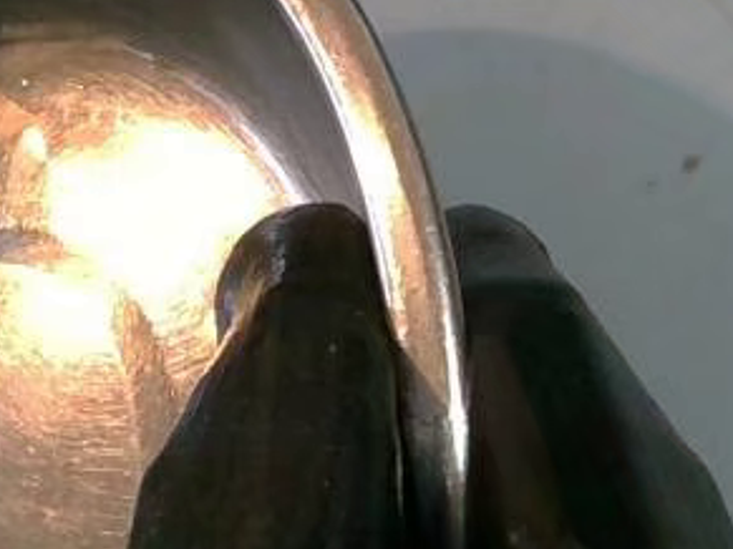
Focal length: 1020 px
Give me the depth of pixel x=411, y=283.
[1] 5.3 inches
[2] 2.9 inches
[3] 9.6 inches
2

Tell me how much more distant pixel x=144, y=379 is than pixel x=215, y=429.
[1] 1.4 inches
[2] 2.4 inches
2

Let me know the depth of pixel x=469, y=469.
[1] 1.5 inches
[2] 2.7 inches
2

Can you measure pixel x=489, y=280 to pixel x=411, y=283?
0.2 inches.

If you measured straight from pixel x=469, y=469 to pixel x=215, y=429 with a ruler, what would you get?
0.7 inches.

Please tell me the depth of pixel x=590, y=401 as seen from the camera.
[1] 4.6 inches
[2] 2.6 inches
2

how about pixel x=527, y=117, is it farther than 3.3 inches from the camera
[1] No
[2] Yes
2

How far is pixel x=489, y=280 from me, looking through this camera?
[1] 2.9 inches
[2] 4.7 inches
1

